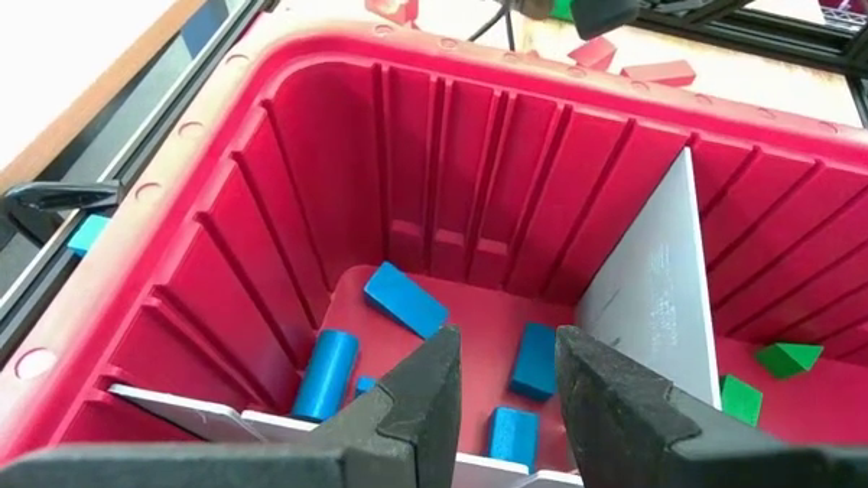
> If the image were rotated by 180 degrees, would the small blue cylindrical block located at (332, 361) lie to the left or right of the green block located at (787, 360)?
Right
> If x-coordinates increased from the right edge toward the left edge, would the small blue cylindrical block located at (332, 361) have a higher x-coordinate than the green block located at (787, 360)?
Yes
